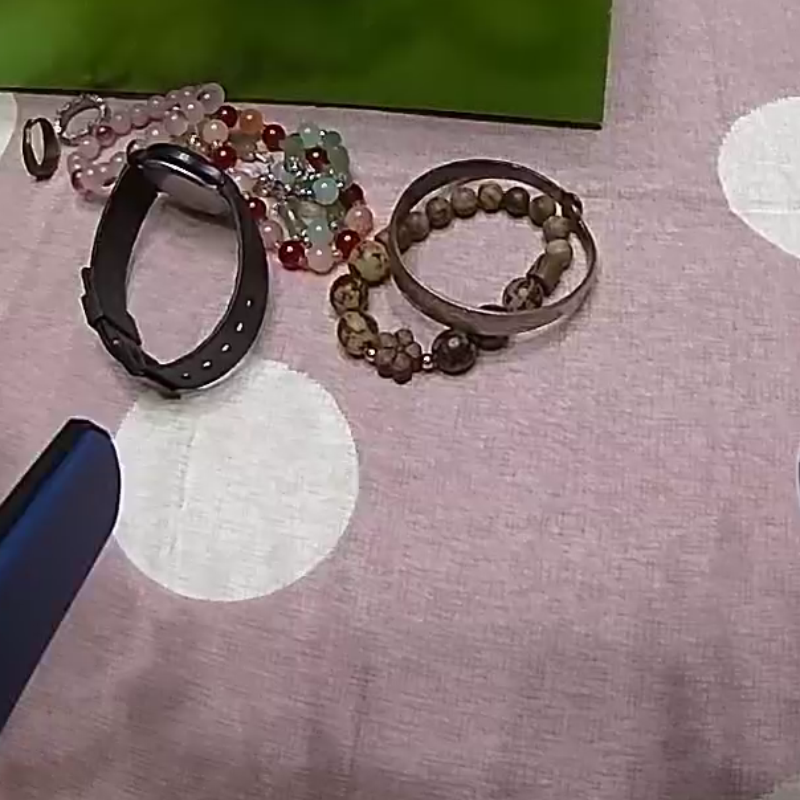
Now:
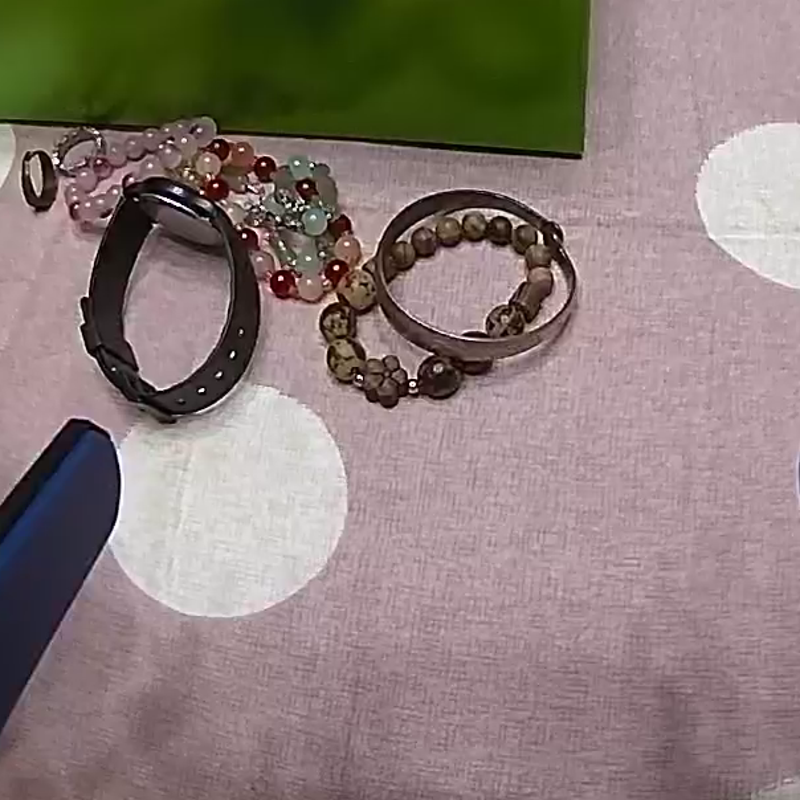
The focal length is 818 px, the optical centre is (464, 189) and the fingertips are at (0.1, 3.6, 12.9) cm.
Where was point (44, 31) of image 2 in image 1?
out of view
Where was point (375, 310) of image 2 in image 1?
[388, 282]
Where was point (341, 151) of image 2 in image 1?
[352, 119]
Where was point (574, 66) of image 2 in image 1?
[594, 36]
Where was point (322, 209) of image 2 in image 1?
[333, 178]
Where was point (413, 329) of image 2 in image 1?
[428, 301]
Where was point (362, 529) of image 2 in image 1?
[373, 509]
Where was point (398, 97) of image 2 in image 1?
[412, 65]
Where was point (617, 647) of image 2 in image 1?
[637, 633]
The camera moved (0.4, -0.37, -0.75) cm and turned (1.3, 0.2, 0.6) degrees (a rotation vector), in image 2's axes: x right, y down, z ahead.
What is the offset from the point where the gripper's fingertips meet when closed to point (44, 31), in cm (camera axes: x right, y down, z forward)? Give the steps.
Match in image 1: out of view, so can't triangulate
Depth ~ 25.7 cm
Right of the camera ~ -14.8 cm
Down from the camera ~ -5.6 cm
From the fingertips = (right, down, depth) - fingertips = (-14.8, -5.6, 25.7) - (0.1, 3.6, 12.9) = (-14.9, -9.2, 12.8) cm
If I closed now, would that point be between the fingertips? no
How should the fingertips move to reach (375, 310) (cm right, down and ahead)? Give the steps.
Match in image 1: (388, 282)
Lens distortion: small
With the camera's turn undone = (388, 282) rotated by (-1.3, -0.2, -0.6) degrees = (386, 302)
Disparity in x = 386 - 375 = 11 px
Pixels from centre = 386 - 464 = -78 px
Depth = (focal length * move right - pixels from centre * move ahead) / disparity = (818 * 0.4 - (-78) * (-0.75)) / 11 = (327.2 - 58.5) / 11 = 268.7 / 11 = 24.4 cm
Right of the camera = (x - centre x) * depth / focal length = (375 - 464) * 24.4 / 818 = -2.7 cm
Down from the camera = (y - centre y) * depth / focal length = (310 - 189) * 24.4 / 818 = 3.6 cm
From the fingertips = (right, down, depth) - fingertips = (-2.7, 3.6, 24.4) - (0.1, 3.6, 12.9) = (-2.8, 0.0, 11.5) cm
If I closed now, would that point be between the fingertips? no
